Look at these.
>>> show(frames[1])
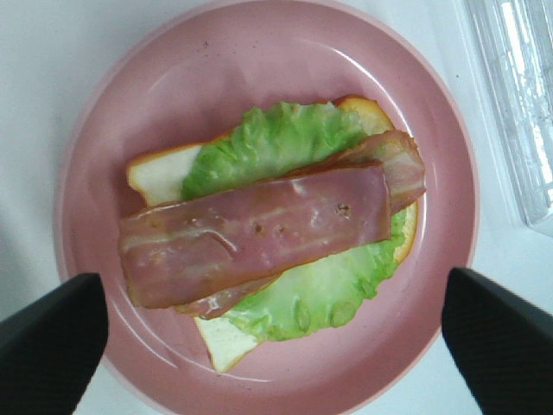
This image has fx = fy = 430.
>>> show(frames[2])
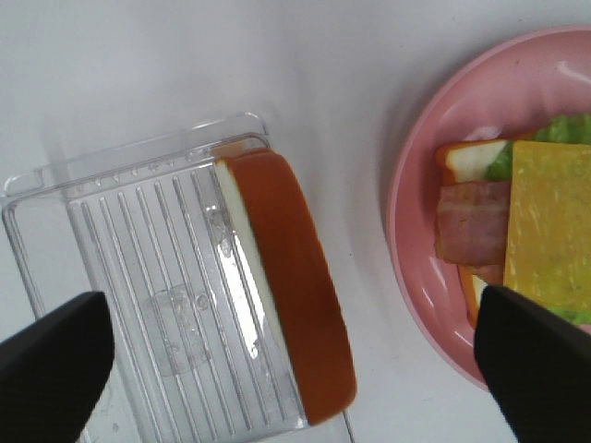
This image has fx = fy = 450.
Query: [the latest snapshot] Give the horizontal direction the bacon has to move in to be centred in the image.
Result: left
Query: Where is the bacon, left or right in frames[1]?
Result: left
